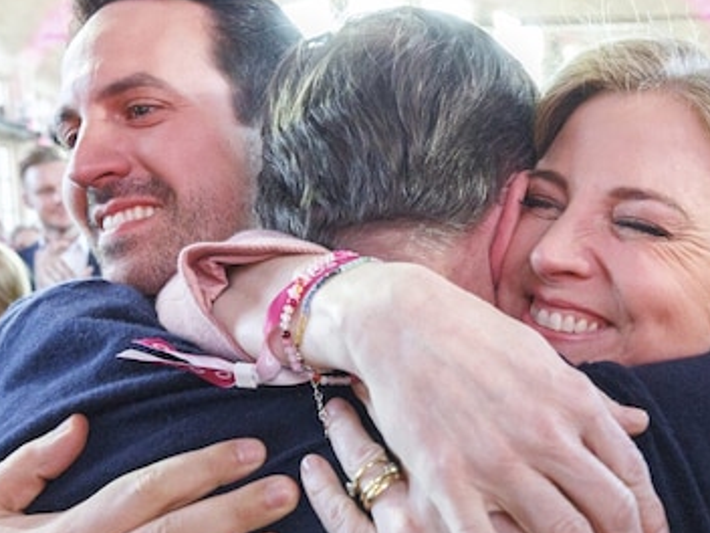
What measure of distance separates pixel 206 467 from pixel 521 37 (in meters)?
0.69

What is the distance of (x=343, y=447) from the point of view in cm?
72

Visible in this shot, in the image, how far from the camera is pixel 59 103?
1549 mm

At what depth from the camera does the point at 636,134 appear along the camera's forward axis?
0.96 m

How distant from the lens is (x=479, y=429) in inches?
23.6

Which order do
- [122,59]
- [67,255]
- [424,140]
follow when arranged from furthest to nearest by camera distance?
[67,255] > [122,59] > [424,140]

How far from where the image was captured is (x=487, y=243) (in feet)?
3.24

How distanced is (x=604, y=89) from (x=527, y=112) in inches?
4.2

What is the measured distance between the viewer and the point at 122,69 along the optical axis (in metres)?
1.44

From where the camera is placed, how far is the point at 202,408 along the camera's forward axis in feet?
2.73

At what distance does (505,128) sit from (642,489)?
1.57 feet

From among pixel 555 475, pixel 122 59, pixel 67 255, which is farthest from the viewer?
pixel 67 255

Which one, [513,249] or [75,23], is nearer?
[513,249]

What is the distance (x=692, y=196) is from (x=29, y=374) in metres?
0.80

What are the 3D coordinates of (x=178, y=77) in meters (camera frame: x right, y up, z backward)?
(-0.30, 0.32, -1.44)

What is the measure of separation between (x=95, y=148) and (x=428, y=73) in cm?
78

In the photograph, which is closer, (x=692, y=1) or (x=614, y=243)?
(x=614, y=243)

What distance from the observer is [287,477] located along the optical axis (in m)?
0.77

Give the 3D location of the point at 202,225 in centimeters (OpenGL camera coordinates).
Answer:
(-26, 7, -147)

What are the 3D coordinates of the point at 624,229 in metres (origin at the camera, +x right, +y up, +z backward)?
(0.31, 0.04, -0.94)

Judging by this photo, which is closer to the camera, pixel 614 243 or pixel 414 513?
pixel 414 513

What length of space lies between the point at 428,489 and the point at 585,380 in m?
0.14

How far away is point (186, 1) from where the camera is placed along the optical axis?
4.97 feet
